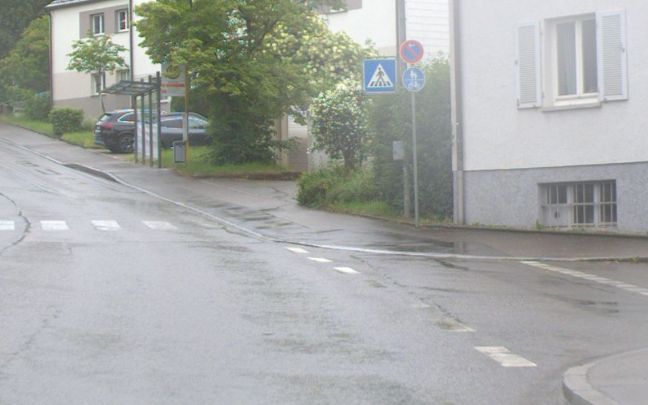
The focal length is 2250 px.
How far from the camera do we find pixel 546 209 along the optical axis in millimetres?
37237

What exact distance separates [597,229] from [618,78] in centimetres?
242

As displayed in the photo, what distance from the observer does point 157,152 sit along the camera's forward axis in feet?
251

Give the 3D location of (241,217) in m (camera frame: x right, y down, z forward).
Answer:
(-1.59, 0.29, 43.05)

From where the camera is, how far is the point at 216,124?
7970 centimetres

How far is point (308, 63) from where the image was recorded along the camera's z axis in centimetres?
6668

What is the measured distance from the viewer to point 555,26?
121 ft

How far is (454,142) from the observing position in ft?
128

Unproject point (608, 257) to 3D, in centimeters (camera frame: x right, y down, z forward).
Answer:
(388, 75, 3052)

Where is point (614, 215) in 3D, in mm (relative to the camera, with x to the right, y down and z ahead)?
(4693, 212, 36236)

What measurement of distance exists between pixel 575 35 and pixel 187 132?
43.5 m

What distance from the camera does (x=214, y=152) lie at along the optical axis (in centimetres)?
7365

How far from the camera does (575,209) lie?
36.9 m

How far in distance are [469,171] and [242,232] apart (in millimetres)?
4332

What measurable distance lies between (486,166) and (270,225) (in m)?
4.30

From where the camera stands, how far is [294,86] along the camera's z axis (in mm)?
66088
